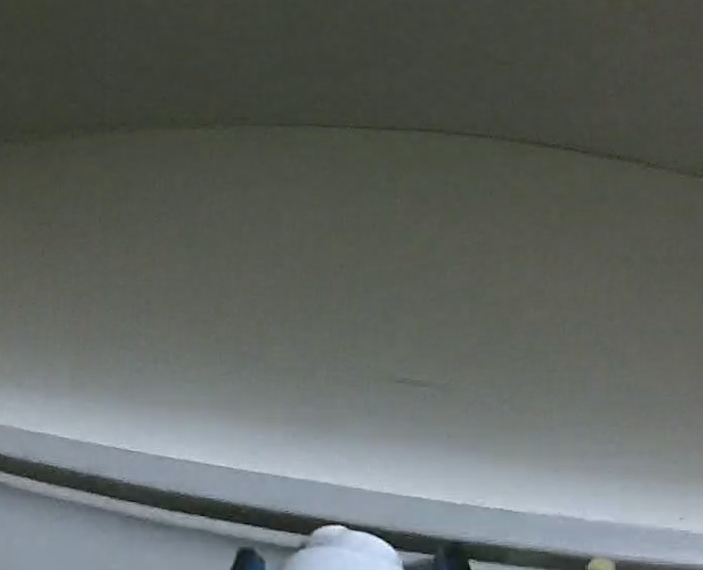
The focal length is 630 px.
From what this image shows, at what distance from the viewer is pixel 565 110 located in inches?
8.01

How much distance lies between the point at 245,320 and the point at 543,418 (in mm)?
82

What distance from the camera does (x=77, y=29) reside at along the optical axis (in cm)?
22.2

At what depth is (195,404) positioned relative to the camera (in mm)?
148

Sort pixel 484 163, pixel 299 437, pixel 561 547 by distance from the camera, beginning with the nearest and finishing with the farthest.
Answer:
pixel 561 547
pixel 299 437
pixel 484 163

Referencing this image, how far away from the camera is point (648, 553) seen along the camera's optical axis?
0.11 m

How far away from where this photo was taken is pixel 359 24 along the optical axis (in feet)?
0.66

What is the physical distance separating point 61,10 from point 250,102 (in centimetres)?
9.1

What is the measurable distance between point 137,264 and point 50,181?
8.6cm

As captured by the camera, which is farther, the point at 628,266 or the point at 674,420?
the point at 628,266

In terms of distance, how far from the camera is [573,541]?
115mm

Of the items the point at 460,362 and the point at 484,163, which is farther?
the point at 484,163

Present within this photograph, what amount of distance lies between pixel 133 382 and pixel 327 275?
6.1 centimetres

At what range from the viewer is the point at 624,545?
0.369 feet

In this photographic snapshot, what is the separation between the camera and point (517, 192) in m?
0.20

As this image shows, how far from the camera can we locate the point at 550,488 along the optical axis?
0.409 feet

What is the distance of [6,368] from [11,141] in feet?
0.52

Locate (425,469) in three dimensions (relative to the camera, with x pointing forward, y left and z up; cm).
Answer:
(13.0, -1.6, -4.0)

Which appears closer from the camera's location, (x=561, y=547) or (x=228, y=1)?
(x=561, y=547)

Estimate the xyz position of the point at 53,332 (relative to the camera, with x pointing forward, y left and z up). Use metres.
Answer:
(0.173, 0.089, -0.011)

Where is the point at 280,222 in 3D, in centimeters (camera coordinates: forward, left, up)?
(20.0, 2.3, 2.1)

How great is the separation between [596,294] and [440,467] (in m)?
0.07

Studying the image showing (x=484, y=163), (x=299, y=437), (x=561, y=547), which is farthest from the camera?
(x=484, y=163)
